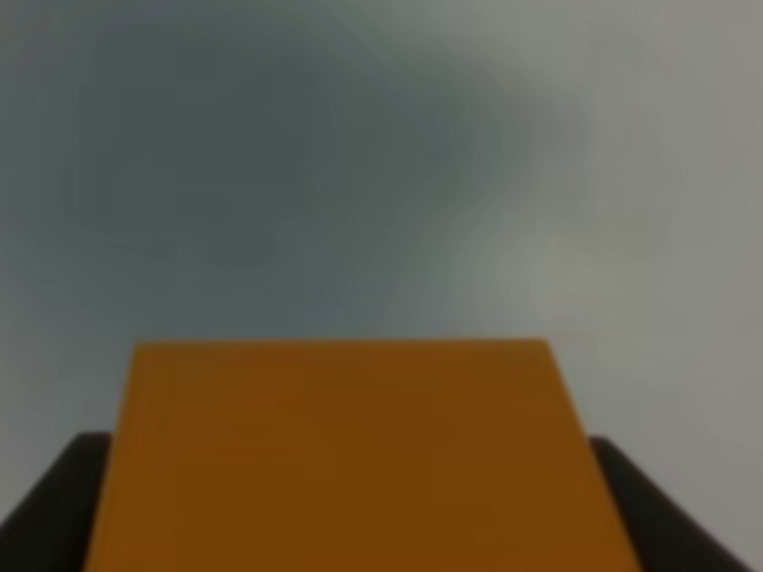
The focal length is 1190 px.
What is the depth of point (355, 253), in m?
0.213
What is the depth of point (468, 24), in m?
0.204
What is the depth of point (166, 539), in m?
0.090
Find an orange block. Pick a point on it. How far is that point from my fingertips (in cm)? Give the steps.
Where the fingertips would meet: at (347, 478), depth ≈ 12.4 cm
Orange block: at (389, 496), depth ≈ 9.4 cm
Forward = object depth - fingertip depth = 9.4 - 12.4 = -3.0 cm
Right of the fingertips ≈ 0.2 cm
Down from the fingertips ≈ -0.6 cm
Total distance = √(forward² + right² + down²) = √((-3.0)² + 0.2² + (-0.6)²) = 3.1 cm
